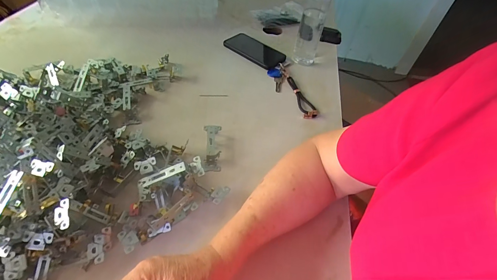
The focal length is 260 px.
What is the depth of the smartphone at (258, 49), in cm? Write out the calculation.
Edge pixels: (230, 37), (282, 63)
True span parallel to the image plane ≈ 15.4 cm
Span in the image = √((282 − 230)² + (63 − 37)²) = 58 px
Depth = focal length × true span ÷ span in the image = 260 × 15.4 ÷ 58 = 69.0 cm
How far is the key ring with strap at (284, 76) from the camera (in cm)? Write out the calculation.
Edge pixels: (273, 68), (309, 118)
True span parallel to the image plane ≈ 14.4 cm
Span in the image = √((309 − 273)² + (118 − 68)²) = 62 px
Depth = focal length × true span ÷ span in the image = 260 × 14.4 ÷ 62 = 60.4 cm
